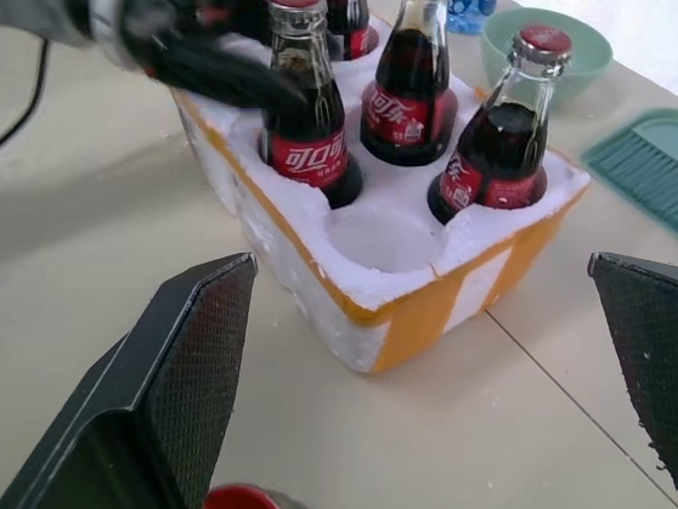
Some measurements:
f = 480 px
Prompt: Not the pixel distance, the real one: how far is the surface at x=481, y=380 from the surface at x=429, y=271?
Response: Approx. 4.8 in.

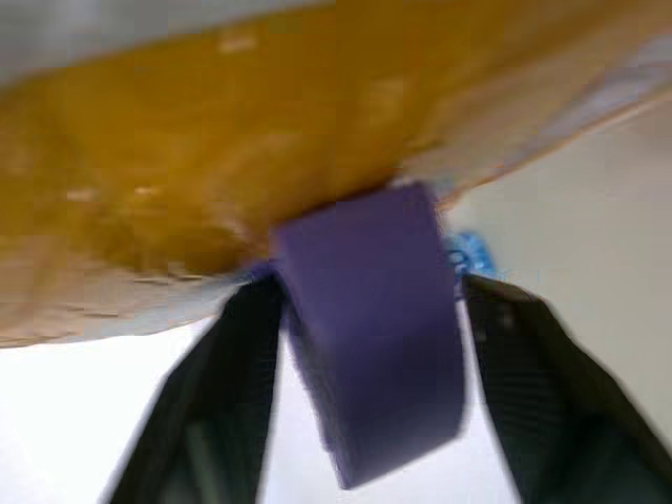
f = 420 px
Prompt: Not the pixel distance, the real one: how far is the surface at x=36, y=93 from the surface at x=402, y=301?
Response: Approx. 2.3 in.

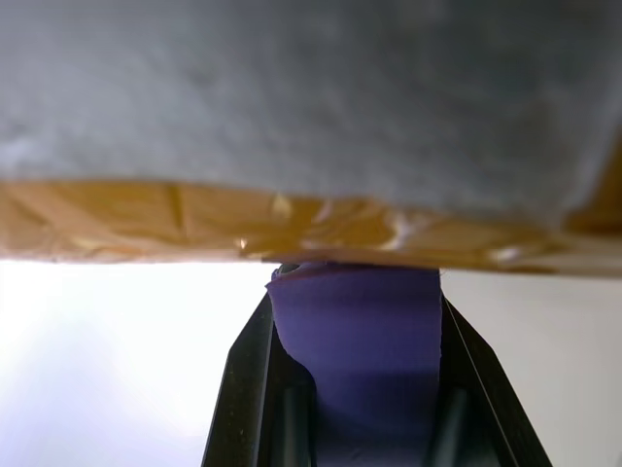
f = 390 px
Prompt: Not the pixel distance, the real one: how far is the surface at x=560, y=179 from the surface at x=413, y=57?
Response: Approx. 1.7 in.

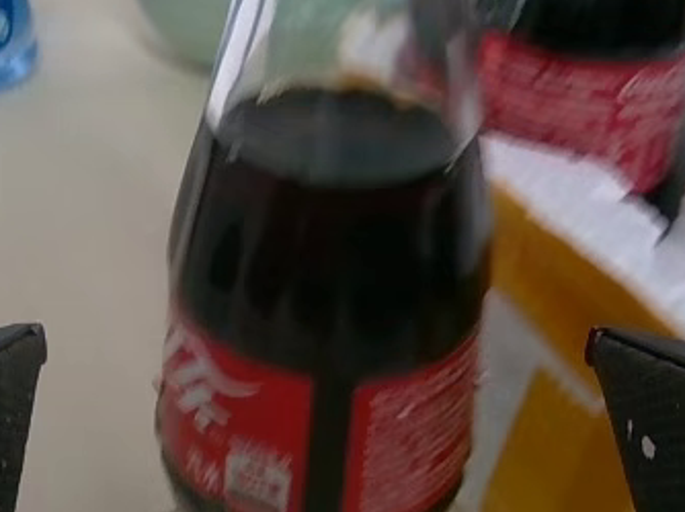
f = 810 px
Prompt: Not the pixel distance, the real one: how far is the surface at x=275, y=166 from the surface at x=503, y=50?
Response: Approx. 3.6 in.

